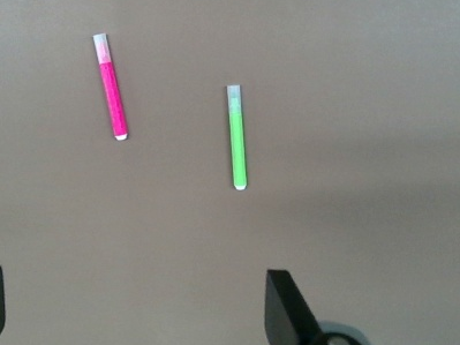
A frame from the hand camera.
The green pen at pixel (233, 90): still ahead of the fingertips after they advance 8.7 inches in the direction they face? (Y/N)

Y

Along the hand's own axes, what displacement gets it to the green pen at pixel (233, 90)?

Right by 3.7 inches, then up by 1.9 inches, then forward by 15.7 inches

